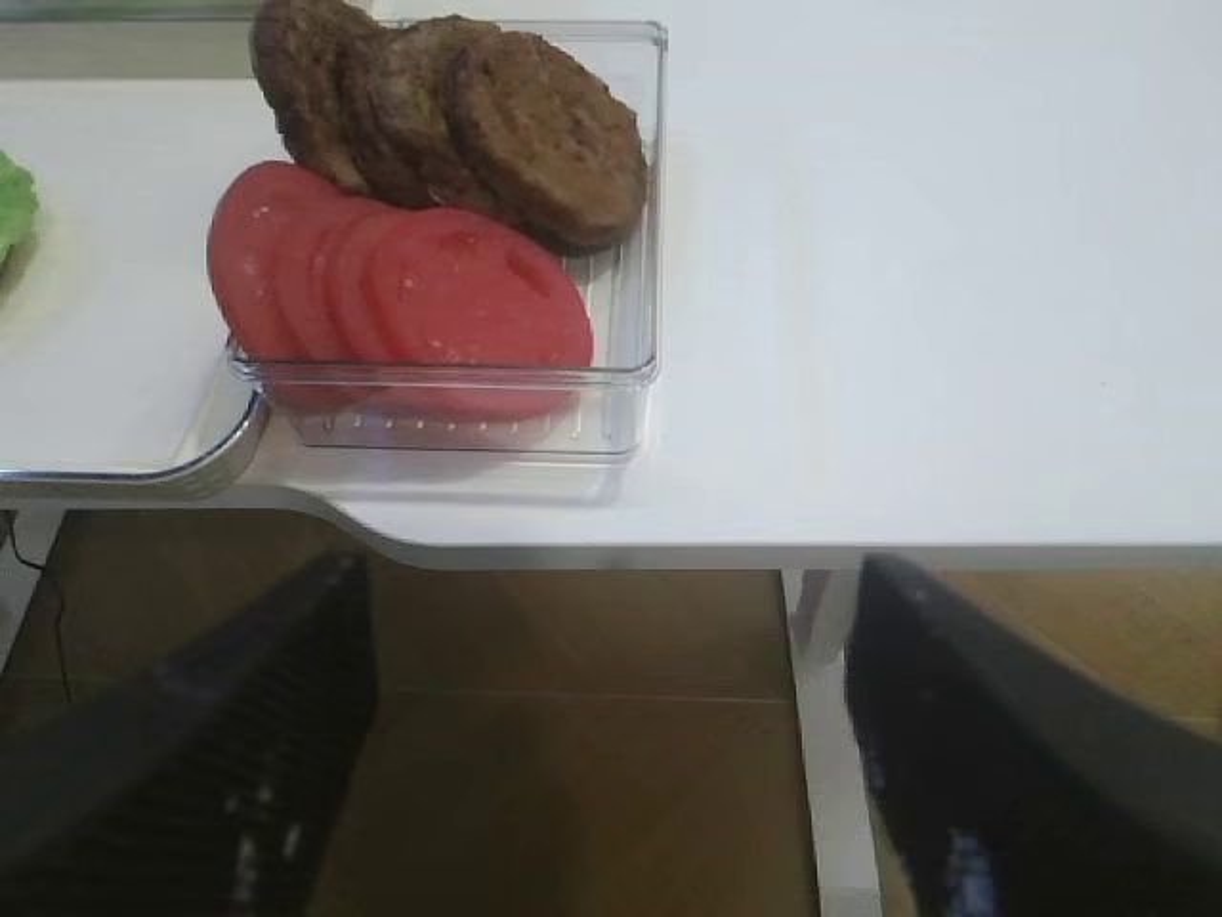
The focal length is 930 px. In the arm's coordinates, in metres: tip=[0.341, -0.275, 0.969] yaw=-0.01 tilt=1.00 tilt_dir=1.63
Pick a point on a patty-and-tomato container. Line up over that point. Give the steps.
Patty-and-tomato container: at (392, 405)
Spot straight below the gripper: (667, 859)
Offset right in the picture ~ -0.083 m
Offset up in the picture ~ 0.128 m
Picture right, in the arm's axes = (cos(yaw), sin(yaw)) = (cos(-0.01), sin(-0.01)) = (1.000, -0.010)
Picture up, in the arm's axes = (-sin(yaw), cos(yaw)) = (0.010, 1.000)
Move = offset right * picture right + offset up * picture up = -0.083 * (1.000, -0.010) + 0.128 * (0.010, 1.000) = (-0.082, 0.129) m
Goal = tip + move = (0.341, -0.275) + (-0.082, 0.129) = (0.259, -0.146) m
Length of the move = sqrt((-0.082)**2 + 0.129**2) = 0.153 m
Lined up already (within 0.02 m)? 0.153 >= 0.02, so no
